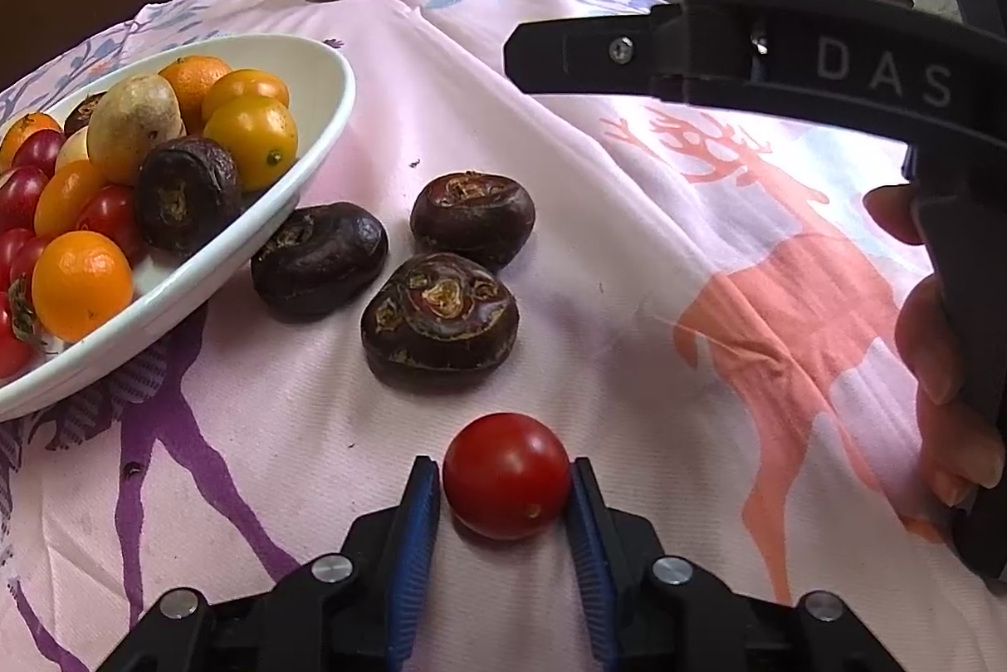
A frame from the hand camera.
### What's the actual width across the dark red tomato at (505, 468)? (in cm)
2.8 centimetres

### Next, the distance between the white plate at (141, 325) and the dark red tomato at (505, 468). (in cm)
9.6 centimetres

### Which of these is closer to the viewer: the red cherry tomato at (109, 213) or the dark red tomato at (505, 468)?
the dark red tomato

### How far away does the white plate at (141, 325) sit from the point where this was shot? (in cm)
10.5 centimetres

